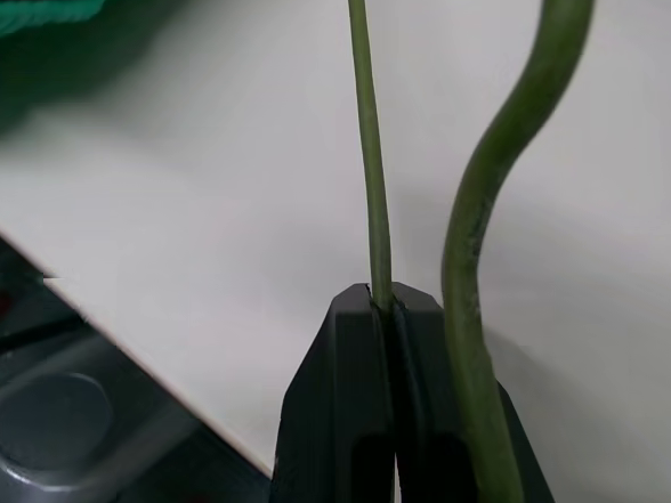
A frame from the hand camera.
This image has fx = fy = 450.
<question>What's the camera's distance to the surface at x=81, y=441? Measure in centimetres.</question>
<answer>26.8</answer>
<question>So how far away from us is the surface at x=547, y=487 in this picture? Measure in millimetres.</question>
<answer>59</answer>
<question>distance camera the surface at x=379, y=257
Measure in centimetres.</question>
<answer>8.6</answer>
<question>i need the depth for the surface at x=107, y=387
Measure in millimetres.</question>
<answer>294</answer>
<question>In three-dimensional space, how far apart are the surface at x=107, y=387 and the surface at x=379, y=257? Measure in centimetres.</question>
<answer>27.8</answer>
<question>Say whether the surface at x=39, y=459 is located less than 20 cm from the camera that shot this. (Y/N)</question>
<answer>N</answer>
